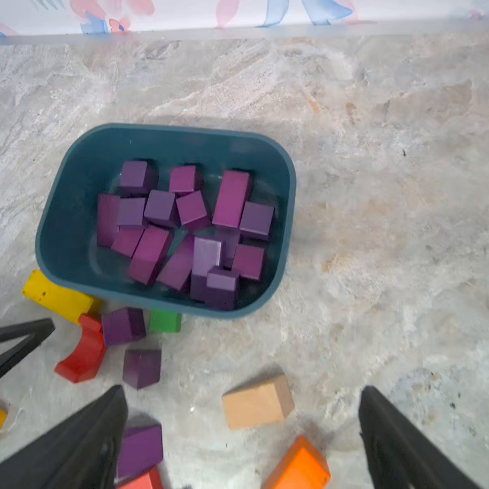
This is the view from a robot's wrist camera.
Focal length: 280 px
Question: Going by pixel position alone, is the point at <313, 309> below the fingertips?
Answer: No.

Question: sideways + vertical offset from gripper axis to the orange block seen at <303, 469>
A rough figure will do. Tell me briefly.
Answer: Correction is 0.04 m to the right and 0.16 m down.

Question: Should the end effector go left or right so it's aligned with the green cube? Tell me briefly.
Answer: From what I can see, left.

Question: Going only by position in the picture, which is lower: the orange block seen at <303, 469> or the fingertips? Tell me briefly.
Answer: In the picture, the orange block seen at <303, 469> appears lower than the fingertips.

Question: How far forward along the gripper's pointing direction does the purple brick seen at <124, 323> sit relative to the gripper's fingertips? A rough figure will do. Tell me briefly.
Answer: The purple brick seen at <124, 323> is 0.14 m ahead.

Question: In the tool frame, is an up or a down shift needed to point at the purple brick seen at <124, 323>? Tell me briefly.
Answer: The gripper should go down.

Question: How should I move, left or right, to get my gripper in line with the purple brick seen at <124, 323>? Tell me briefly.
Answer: Left, judging by the image.

